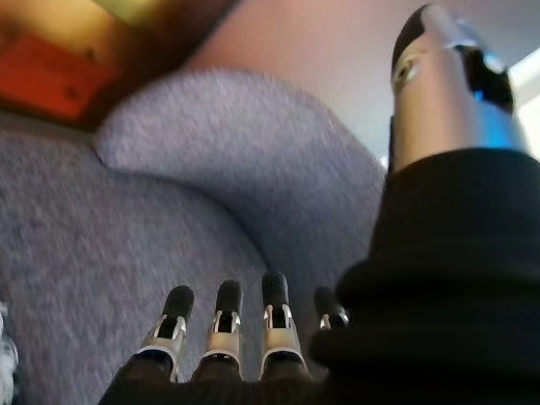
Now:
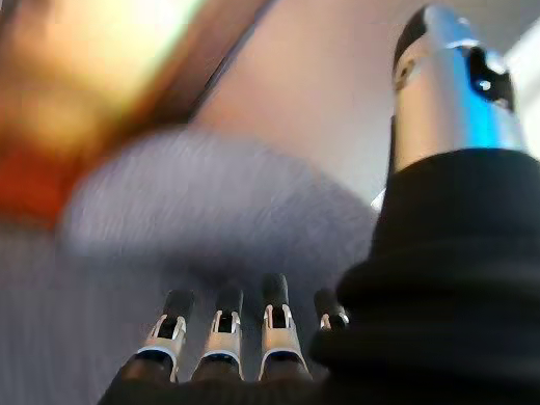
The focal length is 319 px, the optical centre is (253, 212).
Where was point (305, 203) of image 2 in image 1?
[321, 149]
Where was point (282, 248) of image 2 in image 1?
[292, 189]
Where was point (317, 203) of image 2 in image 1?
[331, 151]
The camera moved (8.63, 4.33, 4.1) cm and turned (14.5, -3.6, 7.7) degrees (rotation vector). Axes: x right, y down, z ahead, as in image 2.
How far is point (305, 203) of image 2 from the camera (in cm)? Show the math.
In image 1: (321, 149)
Lens distortion: small
Corrected for the turn = (321, 149) rotated by (-14.5, 3.6, -7.7) degrees = (337, 220)
Disparity in x = 337 - 305 = 32 px
Pixels from centre = 337 - 253 = 84 px
Depth = (focal length * move right - pixels from centre * move ahead) / disparity = (319 * 8.63 - 84 * 4.1) / 32 = (2752.97 - 344.4) / 32 = 2408.57 / 32 = 75.3 cm
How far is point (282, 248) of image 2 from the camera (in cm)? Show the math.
In image 1: (292, 189)
Lens distortion: small
Corrected for the turn = (292, 189) rotated by (-14.5, 3.6, -7.7) degrees = (315, 264)
Disparity in x = 315 - 282 = 33 px
Pixels from centre = 315 - 253 = 62 px
Depth = (focal length * move right - pixels from centre * move ahead) / disparity = (319 * 8.63 - 62 * 4.1) / 33 = (2752.97 - 254.2) / 33 = 2498.77 / 33 = 75.7 cm
